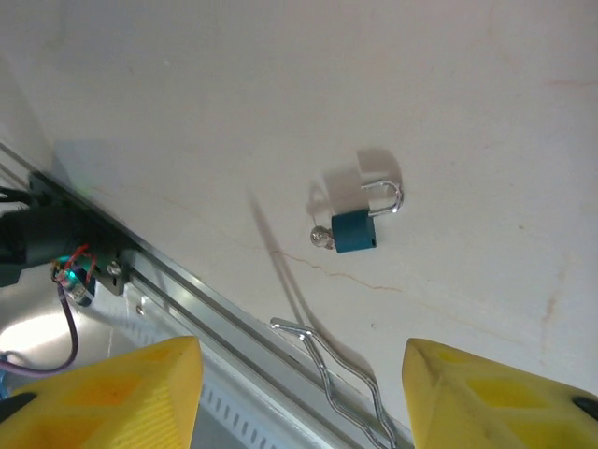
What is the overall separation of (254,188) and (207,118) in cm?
6.9

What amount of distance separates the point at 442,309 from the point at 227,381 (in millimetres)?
213

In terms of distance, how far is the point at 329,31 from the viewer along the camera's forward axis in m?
0.220

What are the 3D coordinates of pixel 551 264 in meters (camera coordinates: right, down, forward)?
(0.126, 0.020, 0.180)

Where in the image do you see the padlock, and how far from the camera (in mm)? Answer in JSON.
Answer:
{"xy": [355, 230], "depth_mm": 224}

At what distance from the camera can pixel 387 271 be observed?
22.9cm

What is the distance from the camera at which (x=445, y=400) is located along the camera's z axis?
6.9 cm

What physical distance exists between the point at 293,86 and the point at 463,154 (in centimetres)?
11.5

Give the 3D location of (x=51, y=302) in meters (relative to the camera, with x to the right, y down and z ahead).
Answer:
(-0.349, 0.111, 0.517)

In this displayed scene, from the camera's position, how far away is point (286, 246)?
26.9 cm

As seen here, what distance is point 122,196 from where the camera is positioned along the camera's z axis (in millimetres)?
372

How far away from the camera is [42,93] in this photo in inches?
16.60

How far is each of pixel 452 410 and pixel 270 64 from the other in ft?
0.770

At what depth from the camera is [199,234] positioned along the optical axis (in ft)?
1.047

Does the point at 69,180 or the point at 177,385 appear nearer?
the point at 177,385

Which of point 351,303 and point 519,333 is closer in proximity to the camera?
point 519,333

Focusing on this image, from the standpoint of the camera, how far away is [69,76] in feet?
1.261

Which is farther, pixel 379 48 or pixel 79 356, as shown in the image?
pixel 79 356
